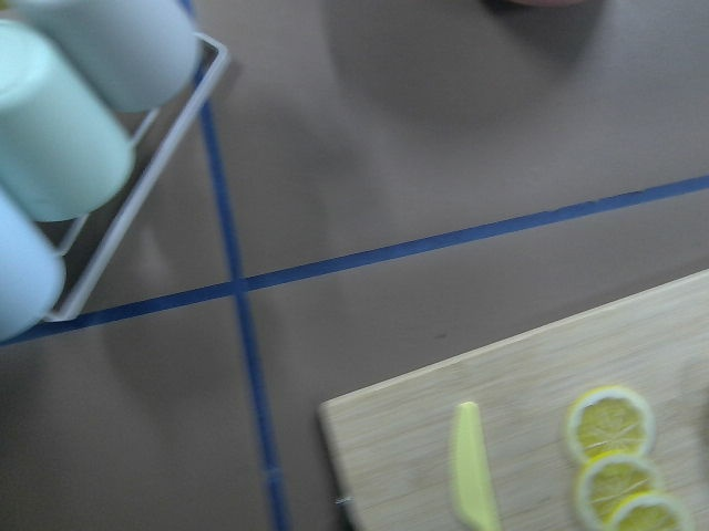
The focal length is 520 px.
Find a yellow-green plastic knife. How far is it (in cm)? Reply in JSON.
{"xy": [474, 471], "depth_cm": 35.2}
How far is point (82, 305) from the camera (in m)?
0.373
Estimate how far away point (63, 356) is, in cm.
37.0
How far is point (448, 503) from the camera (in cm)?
35.0
